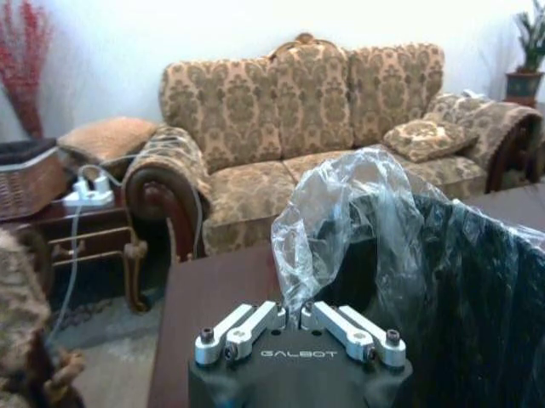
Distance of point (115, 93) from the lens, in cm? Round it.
around 189 centimetres
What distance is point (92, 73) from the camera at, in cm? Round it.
around 182 centimetres
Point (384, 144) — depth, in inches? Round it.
around 76 inches
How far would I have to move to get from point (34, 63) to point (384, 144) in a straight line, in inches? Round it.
around 89 inches
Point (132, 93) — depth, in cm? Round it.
around 191 centimetres
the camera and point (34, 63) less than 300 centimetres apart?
yep
